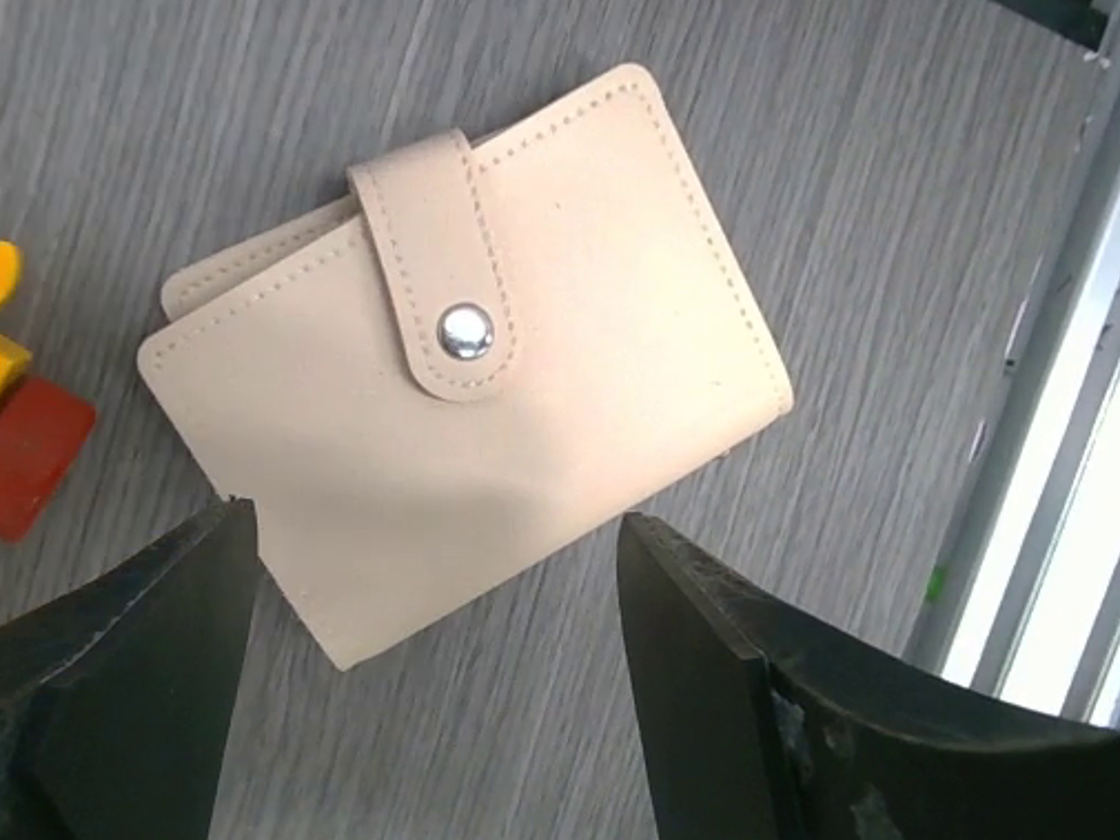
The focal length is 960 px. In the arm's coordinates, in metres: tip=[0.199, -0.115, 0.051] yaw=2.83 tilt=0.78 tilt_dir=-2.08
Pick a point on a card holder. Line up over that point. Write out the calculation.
Card holder: at (457, 362)
Where the gripper would land: (398, 497)
Gap right in the picture ≈ 0.010 m
Gap up in the picture ≈ 0.026 m
Picture right, in the arm's axes = (cos(yaw), sin(yaw)) = (cos(2.83), sin(2.83)) = (-0.952, 0.307)
Picture up, in the arm's axes = (-sin(yaw), cos(yaw)) = (-0.307, -0.952)
Move = gap right × picture right + gap up × picture up = 0.010 × (-0.952, 0.307) + 0.026 × (-0.307, -0.952) = (-0.018, -0.022) m
Goal = tip + move = (0.199, -0.115) + (-0.018, -0.022) = (0.181, -0.137) m
Length of the move = √((-0.018)² + (-0.022)²) = 0.028 m
Lined up before the move (within 0.02 m)? 0.028 ≥ 0.02, so no
